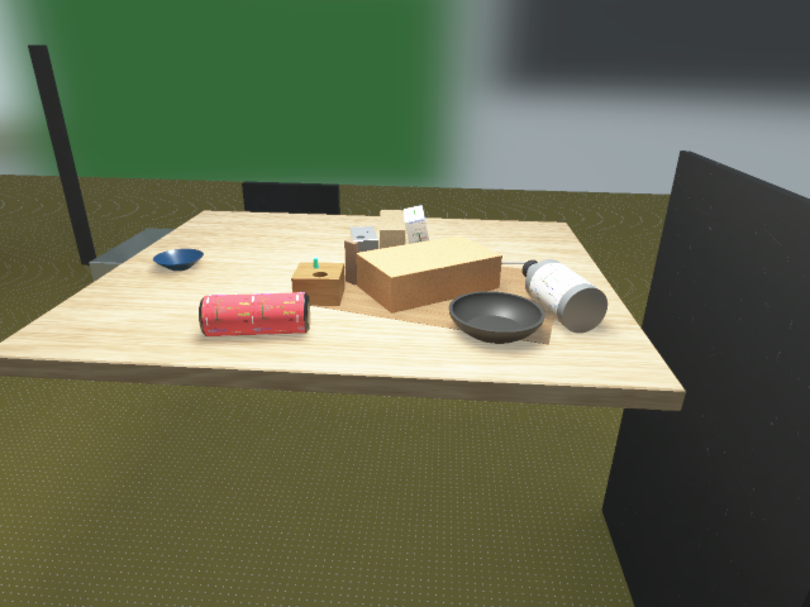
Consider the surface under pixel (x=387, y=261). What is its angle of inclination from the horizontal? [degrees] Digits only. 0
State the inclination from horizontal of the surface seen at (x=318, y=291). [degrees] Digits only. 90
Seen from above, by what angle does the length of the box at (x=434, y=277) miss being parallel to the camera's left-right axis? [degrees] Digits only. 30
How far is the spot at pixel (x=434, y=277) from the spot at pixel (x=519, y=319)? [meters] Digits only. 0.135
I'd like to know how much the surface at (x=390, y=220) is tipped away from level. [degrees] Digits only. 0
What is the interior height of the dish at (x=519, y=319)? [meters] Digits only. 0.027
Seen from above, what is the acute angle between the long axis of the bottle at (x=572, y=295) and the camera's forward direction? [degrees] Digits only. 15
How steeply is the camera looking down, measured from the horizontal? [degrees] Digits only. 25
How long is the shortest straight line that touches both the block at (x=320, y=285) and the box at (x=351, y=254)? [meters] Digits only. 0.018
